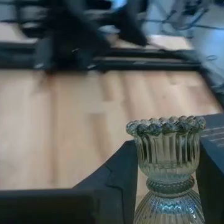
Q1. What is the distance between the camera and the spot at (124, 95)? Report lengths in mm.
A1. roughly 453 millimetres

Q2. Estimate how far the spot at (196, 109) lies from the spot at (152, 126) in the physical scene. Report lengths in mm.
A2. roughly 409 millimetres

Q3. How far does the spot at (183, 161) sit from the spot at (13, 210)? Report lengths in mm.
A3. roughly 68 millimetres

Q4. Judge whether the spot at (174, 22) lies more than 1000 millimetres away from the camera. True or false?
A4. true

Q5. please estimate depth for the spot at (20, 83)
Report lengths in mm.
A5. roughly 437 millimetres

